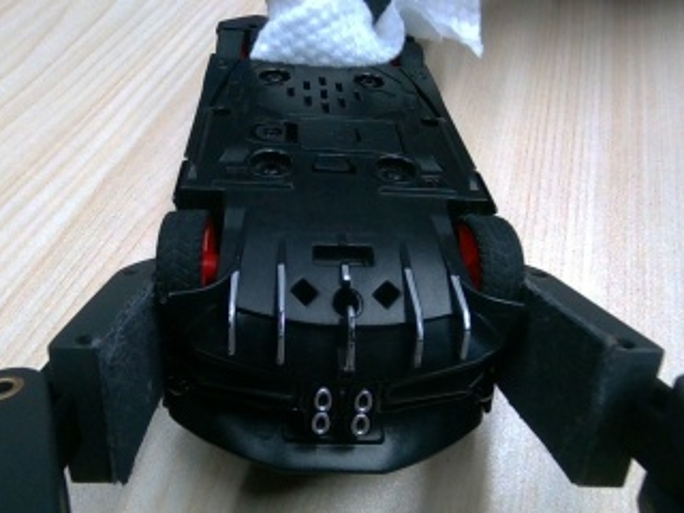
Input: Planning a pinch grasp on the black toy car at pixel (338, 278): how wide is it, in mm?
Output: 61
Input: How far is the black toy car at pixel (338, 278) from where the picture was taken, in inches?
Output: 2.9
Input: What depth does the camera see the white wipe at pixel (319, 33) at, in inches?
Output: 4.9
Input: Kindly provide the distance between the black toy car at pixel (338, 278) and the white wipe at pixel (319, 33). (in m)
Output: 0.082
